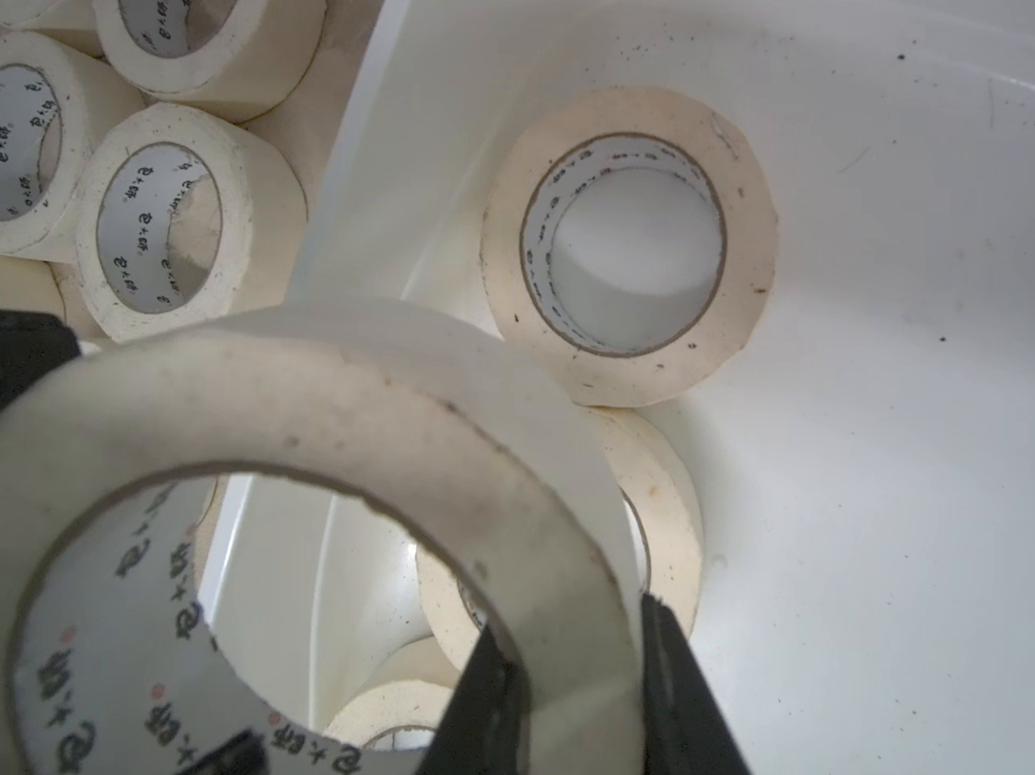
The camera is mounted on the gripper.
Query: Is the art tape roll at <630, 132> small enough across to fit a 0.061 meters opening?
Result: no
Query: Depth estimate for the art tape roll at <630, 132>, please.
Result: 21.4 centimeters
